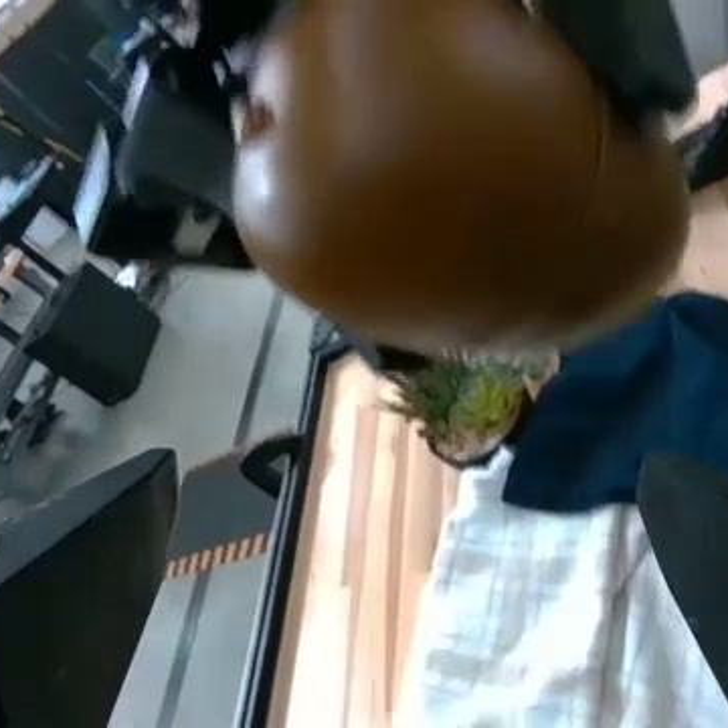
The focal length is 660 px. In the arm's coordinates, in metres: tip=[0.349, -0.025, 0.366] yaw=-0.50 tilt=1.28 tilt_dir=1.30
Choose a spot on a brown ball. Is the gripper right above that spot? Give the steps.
Brown ball: pixel (462, 209)
Where the gripper would land: below the image
Error right in the image ≈ 0.033 m
Error up in the image ≈ -0.004 m
Image right, in the arm's axes = (cos(yaw), sin(yaw)) = (cos(-0.50), sin(-0.50)) = (0.878, -0.479)
Image up, in the arm's axes = (-sin(yaw), cos(yaw)) = (0.479, 0.878)
Move = error right × image right + error up × image up = 0.033 × (0.878, -0.479) + (-0.004) × (0.479, 0.878) = (0.027, -0.019) m
Target = tip + move = (0.349, -0.025) + (0.027, -0.019) = (0.376, -0.044) m
Length of the move = √(0.027² + (-0.019)²) = 0.033 m
Lined up (within 0.02 m)? 0.033 ≥ 0.02, so no
